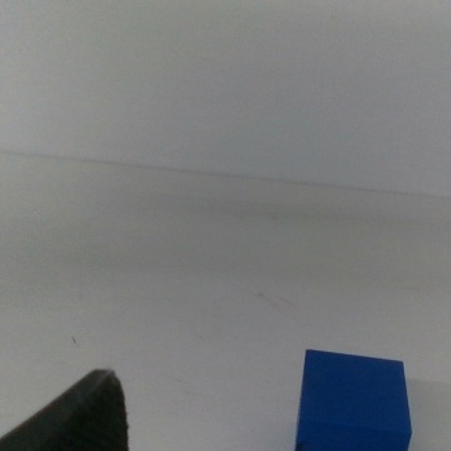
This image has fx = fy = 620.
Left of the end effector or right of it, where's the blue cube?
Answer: Right
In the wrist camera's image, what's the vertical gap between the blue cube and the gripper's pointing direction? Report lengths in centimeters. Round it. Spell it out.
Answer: Down: nine centimetres
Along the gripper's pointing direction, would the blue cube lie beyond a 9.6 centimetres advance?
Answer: Yep
